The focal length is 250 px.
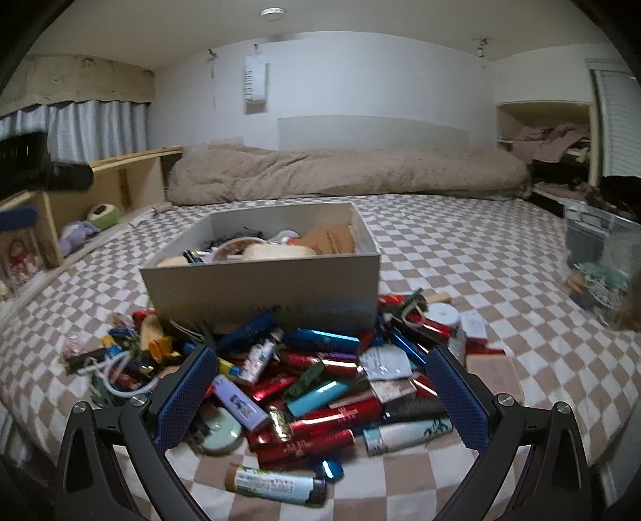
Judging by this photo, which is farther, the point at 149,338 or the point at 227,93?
the point at 227,93

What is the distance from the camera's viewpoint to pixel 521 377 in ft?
0.664

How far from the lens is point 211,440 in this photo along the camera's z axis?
16.6 cm

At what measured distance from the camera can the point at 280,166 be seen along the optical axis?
108.7 centimetres

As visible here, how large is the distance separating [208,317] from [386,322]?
23.0 cm

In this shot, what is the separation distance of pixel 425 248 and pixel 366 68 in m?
1.190

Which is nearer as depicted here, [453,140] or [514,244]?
[514,244]

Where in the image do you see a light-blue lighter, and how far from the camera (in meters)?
(316, 396), 0.209 meters

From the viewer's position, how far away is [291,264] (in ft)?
0.849

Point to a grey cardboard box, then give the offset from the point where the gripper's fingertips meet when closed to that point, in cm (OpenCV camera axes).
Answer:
(260, 286), offset (-7.0, -2.4, 14.1)

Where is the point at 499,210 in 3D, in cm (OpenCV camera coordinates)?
(77.3, -28.4, 85.3)

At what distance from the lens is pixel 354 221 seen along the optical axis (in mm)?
467

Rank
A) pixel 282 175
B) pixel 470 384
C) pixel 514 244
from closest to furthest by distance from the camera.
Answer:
pixel 470 384, pixel 514 244, pixel 282 175

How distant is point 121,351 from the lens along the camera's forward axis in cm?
24.7

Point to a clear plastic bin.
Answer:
[601, 264]

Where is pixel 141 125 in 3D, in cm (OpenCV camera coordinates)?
(-113.3, -93.4, 101.3)

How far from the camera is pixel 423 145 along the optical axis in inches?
48.73

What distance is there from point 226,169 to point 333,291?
3.359 feet

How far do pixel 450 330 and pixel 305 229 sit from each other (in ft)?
1.126

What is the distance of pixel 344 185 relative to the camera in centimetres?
103.9
